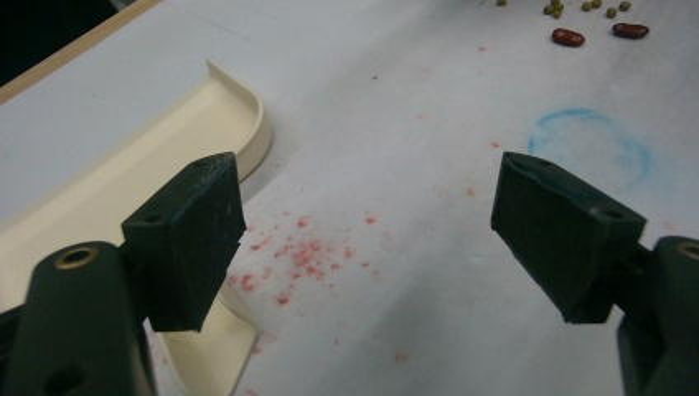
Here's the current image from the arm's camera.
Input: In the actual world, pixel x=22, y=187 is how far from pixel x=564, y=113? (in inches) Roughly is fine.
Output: The distance is about 13 inches.
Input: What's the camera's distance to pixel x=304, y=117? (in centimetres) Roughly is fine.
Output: Roughly 21 centimetres from the viewpoint.
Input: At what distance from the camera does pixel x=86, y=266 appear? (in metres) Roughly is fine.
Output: 0.07 metres or so.
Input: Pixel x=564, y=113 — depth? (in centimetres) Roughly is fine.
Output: 17 centimetres, roughly.
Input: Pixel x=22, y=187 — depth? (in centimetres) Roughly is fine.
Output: It's about 24 centimetres away.
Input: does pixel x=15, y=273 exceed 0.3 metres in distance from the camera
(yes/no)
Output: no
